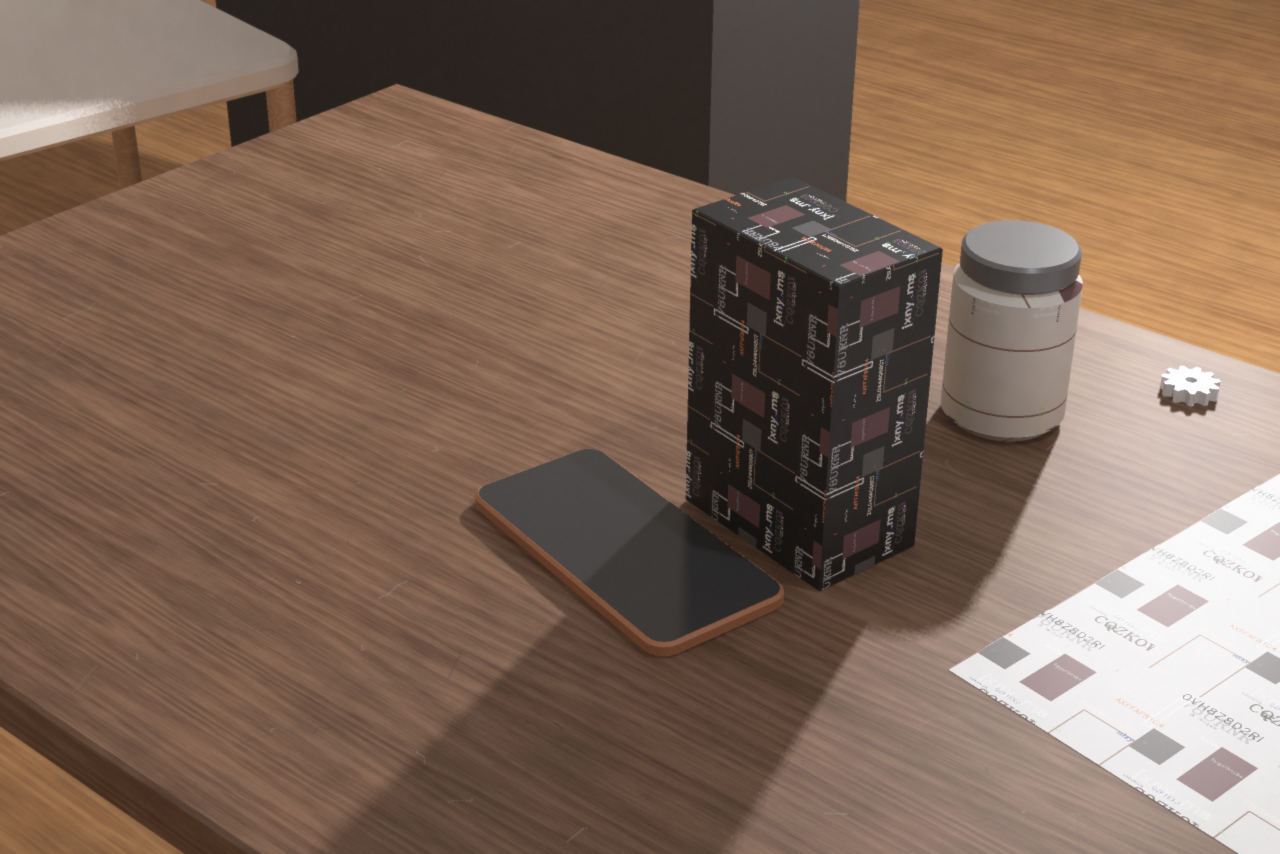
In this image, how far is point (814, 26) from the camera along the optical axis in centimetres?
197.3

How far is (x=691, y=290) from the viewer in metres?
0.901

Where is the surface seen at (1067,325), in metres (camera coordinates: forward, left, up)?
(0.982, -0.219, 0.052)

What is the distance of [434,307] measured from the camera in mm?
1142

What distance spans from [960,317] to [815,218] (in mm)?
152

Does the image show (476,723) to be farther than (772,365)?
No

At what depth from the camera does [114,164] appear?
9.347 feet

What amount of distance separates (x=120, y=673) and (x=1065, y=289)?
0.496m

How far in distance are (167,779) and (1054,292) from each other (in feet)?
1.615

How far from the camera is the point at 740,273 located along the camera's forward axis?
2.843ft

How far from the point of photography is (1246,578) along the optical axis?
0.907 meters

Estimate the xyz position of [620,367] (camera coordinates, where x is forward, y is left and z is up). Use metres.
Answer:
(1.080, 0.011, 0.033)

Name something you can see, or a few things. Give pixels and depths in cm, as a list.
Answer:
- gear (1190, 386): 105.0 cm
- phone (629, 551): 90.9 cm

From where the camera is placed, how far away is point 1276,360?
235.2 cm

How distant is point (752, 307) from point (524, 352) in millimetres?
256

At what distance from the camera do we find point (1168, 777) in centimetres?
78.6

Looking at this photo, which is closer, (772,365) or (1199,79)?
(772,365)

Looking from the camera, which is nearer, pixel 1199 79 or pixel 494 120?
pixel 494 120
